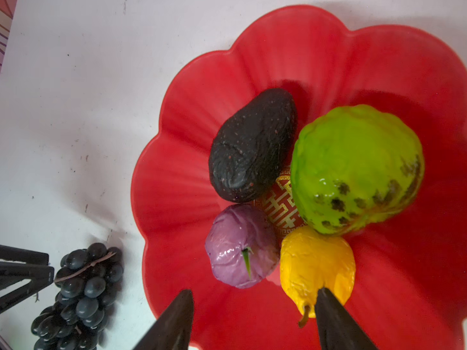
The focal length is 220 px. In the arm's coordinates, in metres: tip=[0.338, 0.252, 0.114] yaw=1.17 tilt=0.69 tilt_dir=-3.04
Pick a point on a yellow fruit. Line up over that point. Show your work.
Yellow fruit: at (316, 262)
Where the gripper would land: (282, 268)
Offset right in the image ≈ 0.023 m
Offset up in the image ≈ 0.005 m
Image right, in the arm's axes = (cos(yaw), sin(yaw)) = (cos(1.17), sin(1.17)) = (0.390, 0.921)
Image up, in the arm's axes = (-sin(yaw), cos(yaw)) = (-0.921, 0.390)
Move = offset right × image right + offset up × image up = 0.023 × (0.390, 0.921) + 0.005 × (-0.921, 0.390) = (0.004, 0.023) m
Goal = tip + move = (0.338, 0.252) + (0.004, 0.023) = (0.342, 0.275) m
Distance to move = √(0.004² + 0.023²) = 0.023 m
Lined up before the move (within 0.02 m)? 0.023 ≥ 0.02, so no
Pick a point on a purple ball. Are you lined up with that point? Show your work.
Purple ball: at (241, 246)
Where the gripper would land: (282, 268)
Offset right in the image ≈ -0.025 m
Offset up in the image ≈ 0.013 m
Image right, in the arm's axes = (cos(yaw), sin(yaw)) = (cos(1.17), sin(1.17)) = (0.390, 0.921)
Image up, in the arm's axes = (-sin(yaw), cos(yaw)) = (-0.921, 0.390)
Move = offset right × image right + offset up × image up = -0.025 × (0.390, 0.921) + 0.013 × (-0.921, 0.390) = (-0.022, -0.018) m
Goal = tip + move = (0.338, 0.252) + (-0.022, -0.018) = (0.316, 0.234) m
Distance to move = √((-0.022)² + (-0.018)²) = 0.028 m
Lined up (within 0.02 m)? 0.028 ≥ 0.02, so no
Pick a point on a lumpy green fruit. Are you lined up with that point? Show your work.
Lumpy green fruit: at (356, 165)
Where the gripper would land: (282, 268)
Offset right in the image ≈ 0.047 m
Offset up in the image ≈ 0.057 m
Image right, in the arm's axes = (cos(yaw), sin(yaw)) = (cos(1.17), sin(1.17)) = (0.390, 0.921)
Image up, in the arm's axes = (-sin(yaw), cos(yaw)) = (-0.921, 0.390)
Move = offset right × image right + offset up × image up = 0.047 × (0.390, 0.921) + 0.057 × (-0.921, 0.390) = (-0.034, 0.066) m
Goal = tip + move = (0.338, 0.252) + (-0.034, 0.066) = (0.304, 0.318) m
Distance to move = √((-0.034)² + 0.066²) = 0.074 m
Lined up (within 0.02 m)? 0.074 ≥ 0.02, so no
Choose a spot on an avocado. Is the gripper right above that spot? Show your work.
Avocado: at (251, 145)
Where the gripper would land: (282, 268)
Offset right in the image ≈ -0.018 m
Offset up in the image ≈ 0.077 m
Image right, in the arm's axes = (cos(yaw), sin(yaw)) = (cos(1.17), sin(1.17)) = (0.390, 0.921)
Image up, in the arm's axes = (-sin(yaw), cos(yaw)) = (-0.921, 0.390)
Move = offset right × image right + offset up × image up = -0.018 × (0.390, 0.921) + 0.077 × (-0.921, 0.390) = (-0.078, 0.013) m
Goal = tip + move = (0.338, 0.252) + (-0.078, 0.013) = (0.260, 0.265) m
Distance to move = √((-0.078)² + 0.013²) = 0.079 m
Lined up (within 0.02 m)? 0.079 ≥ 0.02, so no
